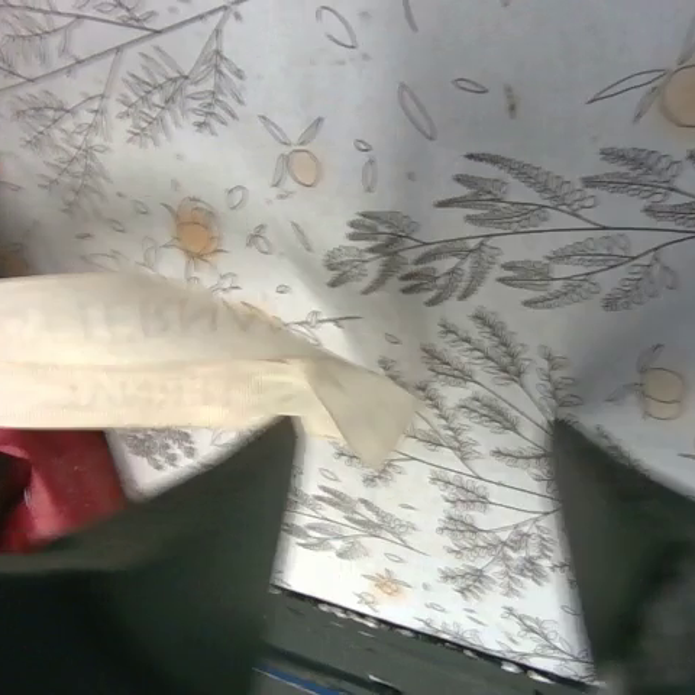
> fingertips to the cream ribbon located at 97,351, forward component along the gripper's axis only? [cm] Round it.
Around 2 centimeters forward.
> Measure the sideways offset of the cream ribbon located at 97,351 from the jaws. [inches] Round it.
Roughly 3 inches to the left.
